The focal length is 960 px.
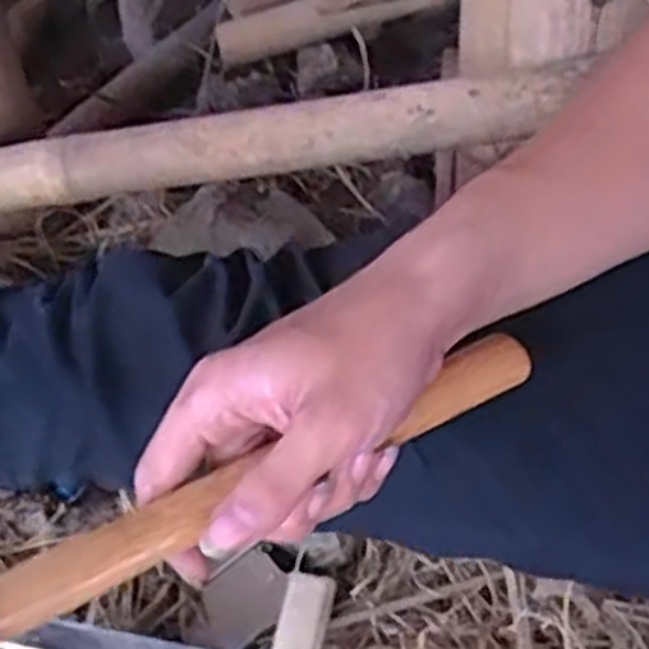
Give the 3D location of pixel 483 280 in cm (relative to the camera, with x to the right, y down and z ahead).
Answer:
(6.2, -1.7, 37.9)

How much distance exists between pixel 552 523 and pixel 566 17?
294 mm

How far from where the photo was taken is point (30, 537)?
0.636 metres

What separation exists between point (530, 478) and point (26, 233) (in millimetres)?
463

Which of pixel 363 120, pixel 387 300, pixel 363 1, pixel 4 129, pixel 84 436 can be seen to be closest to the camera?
pixel 387 300

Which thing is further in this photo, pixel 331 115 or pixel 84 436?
pixel 331 115

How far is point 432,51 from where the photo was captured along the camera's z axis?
1.066m

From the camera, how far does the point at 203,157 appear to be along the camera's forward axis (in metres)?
0.591

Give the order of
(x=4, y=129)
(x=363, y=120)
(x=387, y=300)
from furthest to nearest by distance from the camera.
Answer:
1. (x=4, y=129)
2. (x=363, y=120)
3. (x=387, y=300)

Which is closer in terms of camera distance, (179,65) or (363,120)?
(363,120)

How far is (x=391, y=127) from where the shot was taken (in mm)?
573

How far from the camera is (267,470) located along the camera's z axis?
335 mm

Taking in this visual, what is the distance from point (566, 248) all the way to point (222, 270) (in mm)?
177

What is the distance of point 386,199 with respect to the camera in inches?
32.10

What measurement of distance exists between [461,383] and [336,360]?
0.268 feet

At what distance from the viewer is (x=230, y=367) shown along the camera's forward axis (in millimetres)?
352

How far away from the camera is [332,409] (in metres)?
0.338

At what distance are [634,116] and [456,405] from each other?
0.478 ft

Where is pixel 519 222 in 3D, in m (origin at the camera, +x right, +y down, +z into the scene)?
(0.078, -0.040, 0.390)

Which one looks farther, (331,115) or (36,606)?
(331,115)

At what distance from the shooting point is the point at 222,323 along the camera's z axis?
477mm

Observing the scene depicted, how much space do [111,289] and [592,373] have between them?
0.799 ft

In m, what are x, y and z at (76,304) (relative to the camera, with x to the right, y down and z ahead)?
(-0.129, -0.010, 0.500)
